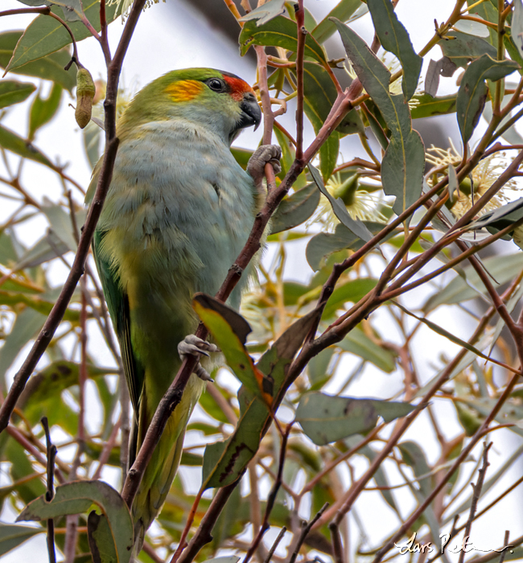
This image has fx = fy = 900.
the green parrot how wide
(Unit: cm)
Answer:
approx. 5.8 cm
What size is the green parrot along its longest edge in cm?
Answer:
approx. 17.9 cm
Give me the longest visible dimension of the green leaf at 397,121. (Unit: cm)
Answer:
approx. 5.5 cm
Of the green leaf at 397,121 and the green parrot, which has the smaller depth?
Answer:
the green leaf
